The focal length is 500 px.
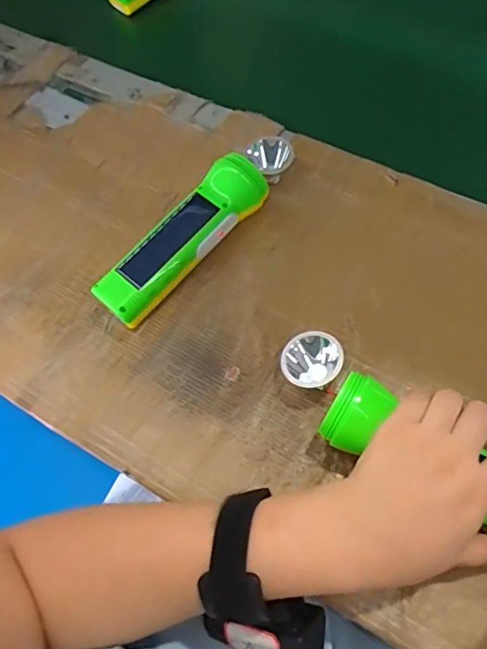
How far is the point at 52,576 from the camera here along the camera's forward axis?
301 millimetres

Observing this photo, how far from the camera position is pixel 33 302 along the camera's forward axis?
1.410 feet

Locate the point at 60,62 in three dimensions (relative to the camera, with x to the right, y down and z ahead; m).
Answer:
(-0.204, -0.293, 0.557)

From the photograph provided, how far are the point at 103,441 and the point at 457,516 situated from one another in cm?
24.2

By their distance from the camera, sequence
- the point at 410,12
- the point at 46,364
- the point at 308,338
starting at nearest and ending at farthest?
the point at 308,338 → the point at 46,364 → the point at 410,12

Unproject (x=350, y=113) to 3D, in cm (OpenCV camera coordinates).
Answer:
(19.1, -37.7, 86.6)

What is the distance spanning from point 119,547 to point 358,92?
805 millimetres

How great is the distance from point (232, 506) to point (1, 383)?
0.216m

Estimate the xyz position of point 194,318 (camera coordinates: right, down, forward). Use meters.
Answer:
(-0.039, -0.006, 0.414)

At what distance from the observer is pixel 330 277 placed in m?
0.413

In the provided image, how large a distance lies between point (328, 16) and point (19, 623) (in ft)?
2.679

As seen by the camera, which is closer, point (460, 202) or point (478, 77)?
point (460, 202)

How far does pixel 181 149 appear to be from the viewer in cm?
48.6

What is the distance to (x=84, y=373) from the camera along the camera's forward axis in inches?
15.70

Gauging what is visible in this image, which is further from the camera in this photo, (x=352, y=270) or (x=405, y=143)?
(x=405, y=143)

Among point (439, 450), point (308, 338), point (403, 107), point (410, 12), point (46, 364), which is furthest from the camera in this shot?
point (403, 107)

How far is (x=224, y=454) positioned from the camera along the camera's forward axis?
0.363 meters

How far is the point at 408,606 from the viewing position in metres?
0.312

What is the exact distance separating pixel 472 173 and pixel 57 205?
2.502 feet

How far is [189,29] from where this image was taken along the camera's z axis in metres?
0.672

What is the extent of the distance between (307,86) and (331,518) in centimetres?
74.5

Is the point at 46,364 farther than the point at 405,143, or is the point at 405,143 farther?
the point at 405,143

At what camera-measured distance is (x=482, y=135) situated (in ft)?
2.836
